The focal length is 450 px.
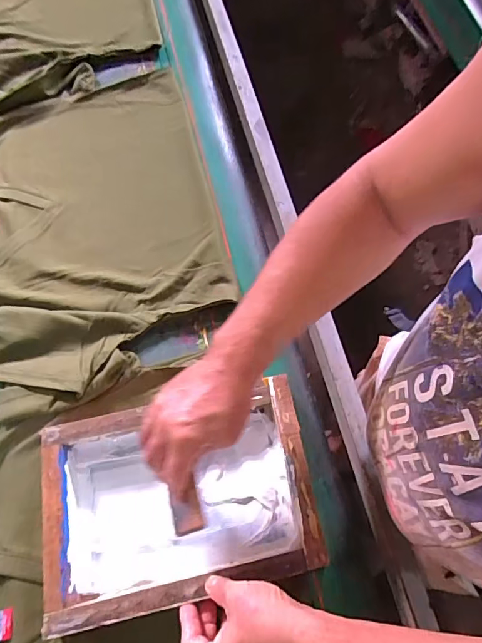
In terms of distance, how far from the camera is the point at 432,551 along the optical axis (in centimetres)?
40.6

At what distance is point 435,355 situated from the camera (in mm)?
363

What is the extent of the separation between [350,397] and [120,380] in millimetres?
307

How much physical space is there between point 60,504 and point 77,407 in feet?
0.408

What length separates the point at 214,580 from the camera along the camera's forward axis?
458mm

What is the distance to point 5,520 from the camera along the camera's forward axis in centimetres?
53.4

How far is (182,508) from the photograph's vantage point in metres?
0.464

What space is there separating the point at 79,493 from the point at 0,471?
103 mm

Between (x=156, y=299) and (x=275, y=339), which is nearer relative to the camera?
(x=275, y=339)

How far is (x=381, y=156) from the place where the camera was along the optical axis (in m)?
0.410

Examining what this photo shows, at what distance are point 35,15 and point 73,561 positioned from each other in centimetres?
102.0

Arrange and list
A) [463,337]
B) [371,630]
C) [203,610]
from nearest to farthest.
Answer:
[463,337], [371,630], [203,610]

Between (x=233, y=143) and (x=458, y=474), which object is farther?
(x=233, y=143)

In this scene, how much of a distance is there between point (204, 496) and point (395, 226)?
0.377 m

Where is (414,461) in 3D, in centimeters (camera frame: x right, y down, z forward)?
(15.5, 12.6, 39.0)

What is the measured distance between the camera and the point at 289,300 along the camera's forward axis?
1.462ft

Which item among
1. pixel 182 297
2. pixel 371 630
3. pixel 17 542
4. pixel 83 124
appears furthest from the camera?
pixel 83 124

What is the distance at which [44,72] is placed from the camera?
2.723ft

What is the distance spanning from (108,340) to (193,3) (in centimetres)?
75.4

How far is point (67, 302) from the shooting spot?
0.654 metres

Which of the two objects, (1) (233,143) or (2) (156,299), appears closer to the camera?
(2) (156,299)

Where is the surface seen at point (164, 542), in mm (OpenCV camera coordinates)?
(-90, 263, 521)

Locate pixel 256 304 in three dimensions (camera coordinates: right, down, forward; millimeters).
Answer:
(17, -15, 452)
